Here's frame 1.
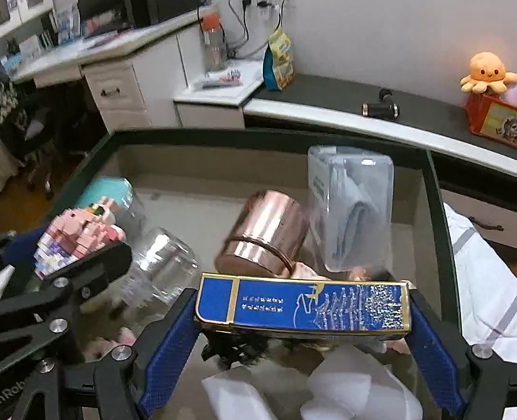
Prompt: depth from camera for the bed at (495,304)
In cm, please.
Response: 15.1 centimetres

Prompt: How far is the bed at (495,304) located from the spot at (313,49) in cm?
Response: 117.9 centimetres

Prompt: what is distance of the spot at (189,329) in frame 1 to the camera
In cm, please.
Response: 10.1 centimetres

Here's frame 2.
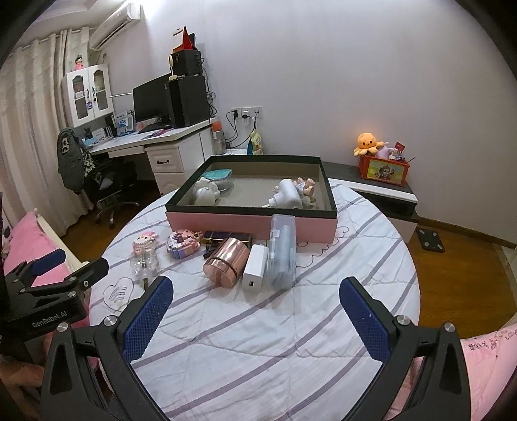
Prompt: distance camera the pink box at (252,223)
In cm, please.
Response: 30.8 centimetres

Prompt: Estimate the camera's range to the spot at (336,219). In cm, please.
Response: 27.7 centimetres

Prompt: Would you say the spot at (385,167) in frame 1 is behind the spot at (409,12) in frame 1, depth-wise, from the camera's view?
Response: no

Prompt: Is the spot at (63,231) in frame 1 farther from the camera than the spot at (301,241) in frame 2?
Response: no

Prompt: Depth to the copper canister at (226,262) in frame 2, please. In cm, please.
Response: 24.3 centimetres

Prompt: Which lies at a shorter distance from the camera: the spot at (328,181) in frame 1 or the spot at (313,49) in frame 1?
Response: the spot at (328,181) in frame 1

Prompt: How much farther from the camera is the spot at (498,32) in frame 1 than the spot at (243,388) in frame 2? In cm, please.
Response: 49.4 centimetres

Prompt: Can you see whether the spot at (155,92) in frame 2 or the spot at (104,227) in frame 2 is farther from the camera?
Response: the spot at (104,227) in frame 2

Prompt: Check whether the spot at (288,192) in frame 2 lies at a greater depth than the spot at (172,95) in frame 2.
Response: no

